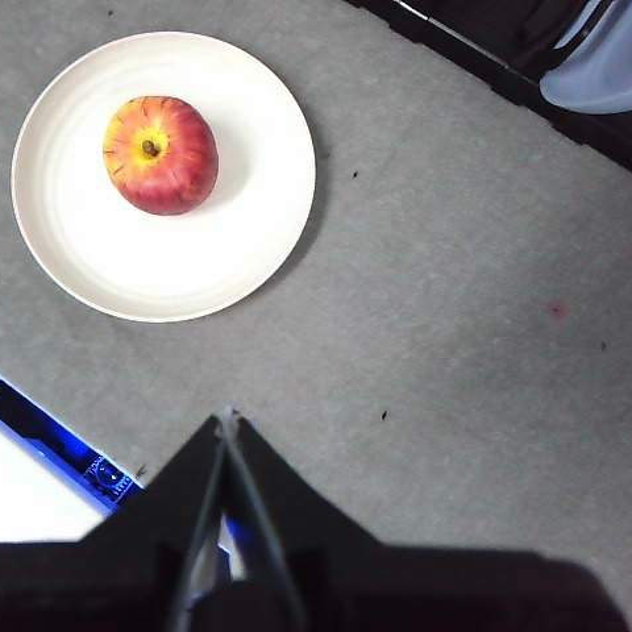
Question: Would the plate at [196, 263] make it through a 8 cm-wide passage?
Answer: no

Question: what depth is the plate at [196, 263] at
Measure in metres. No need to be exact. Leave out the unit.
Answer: 0.40

